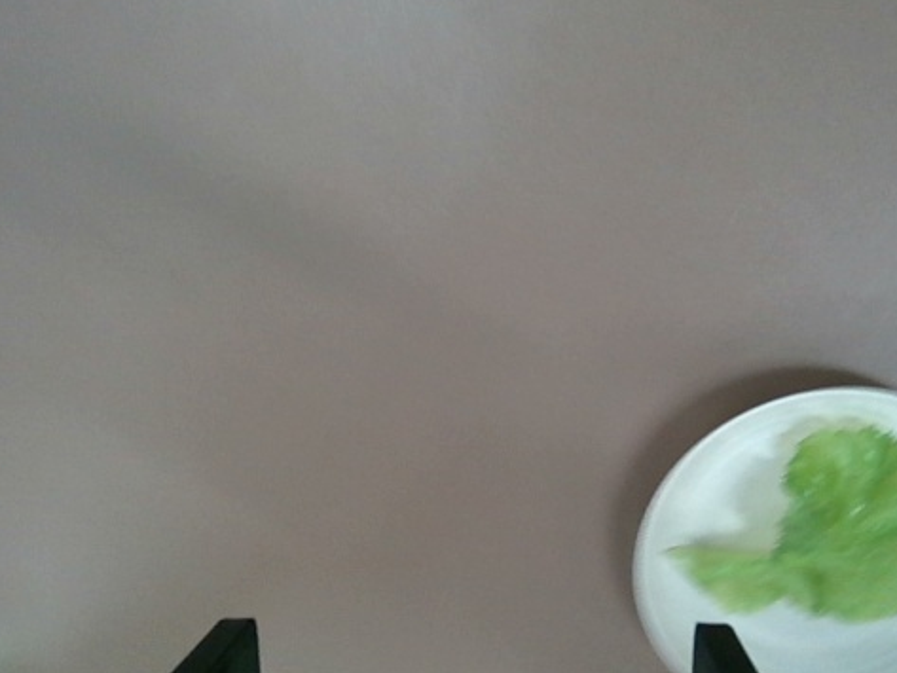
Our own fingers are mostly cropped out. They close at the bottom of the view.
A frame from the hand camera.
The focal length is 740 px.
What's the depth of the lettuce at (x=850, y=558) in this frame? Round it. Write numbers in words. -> forty-four centimetres
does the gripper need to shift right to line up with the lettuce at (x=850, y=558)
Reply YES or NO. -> YES
